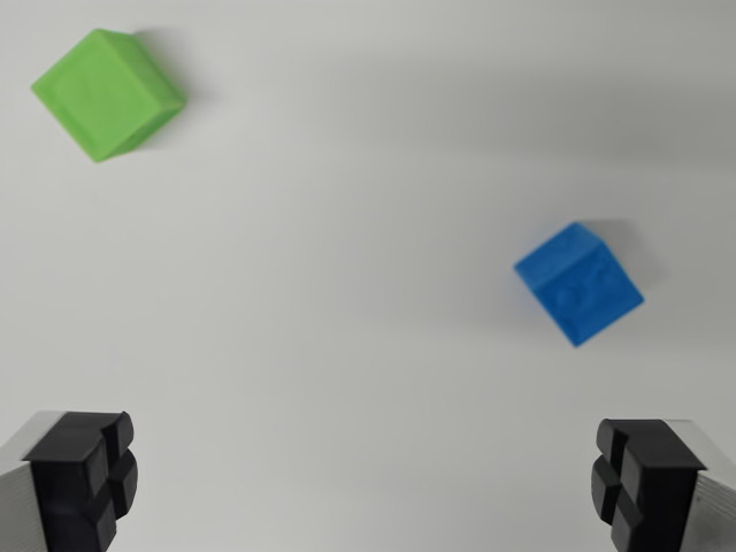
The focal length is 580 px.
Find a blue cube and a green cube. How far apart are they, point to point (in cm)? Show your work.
Blue cube: at (577, 284), depth ~ 37.8 cm
Green cube: at (106, 92), depth ~ 33.9 cm
Gap in the image plane ~ 30.7 cm
Depth gap = 37.8 - 33.9 = 3.9 cm
Distance = sqrt(gap in the image plane**2 + depth gap**2) = sqrt(30.7**2 + 3.9**2) = 30.9 cm
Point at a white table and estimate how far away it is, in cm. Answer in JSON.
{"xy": [345, 288], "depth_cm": 42.7}
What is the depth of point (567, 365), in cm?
44.8
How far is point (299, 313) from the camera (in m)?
0.433
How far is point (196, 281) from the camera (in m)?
0.425
